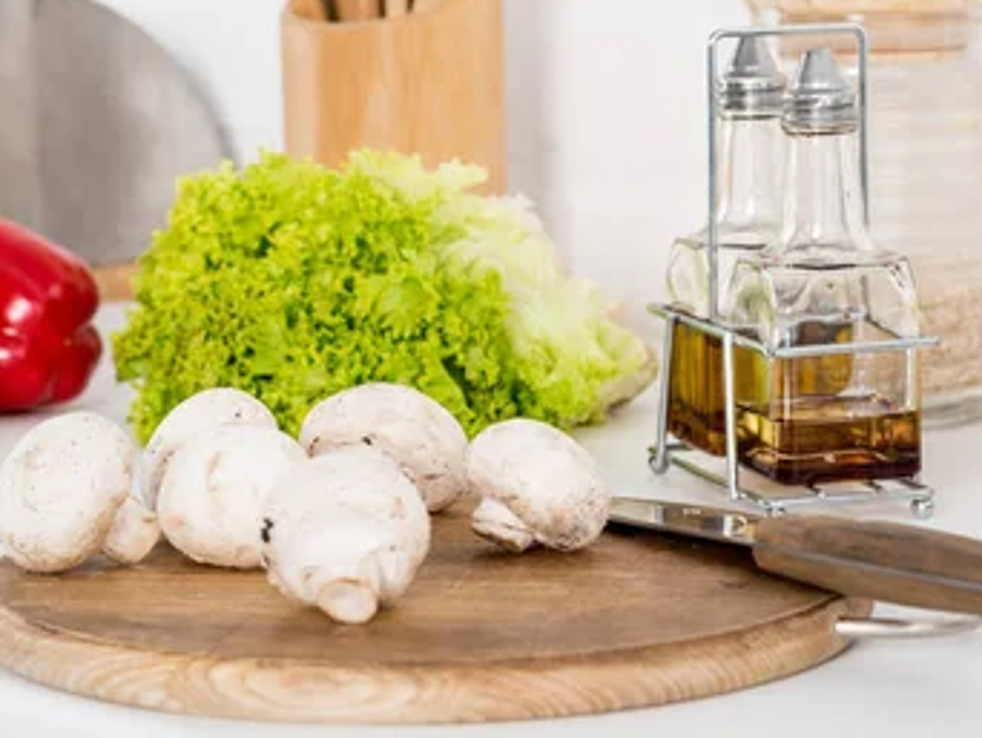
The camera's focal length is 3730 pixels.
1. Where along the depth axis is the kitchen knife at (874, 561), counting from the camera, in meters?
Roughly 1.239 meters.
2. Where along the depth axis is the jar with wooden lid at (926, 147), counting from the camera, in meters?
Roughly 1.604 meters.
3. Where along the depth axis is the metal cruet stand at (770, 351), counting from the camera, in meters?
Roughly 1.399 meters.
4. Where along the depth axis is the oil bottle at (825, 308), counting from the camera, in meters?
Roughly 1.424 meters.
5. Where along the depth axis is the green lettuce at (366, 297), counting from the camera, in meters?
Roughly 1.504 meters.
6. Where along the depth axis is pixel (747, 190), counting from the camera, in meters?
Roughly 1.510 meters.
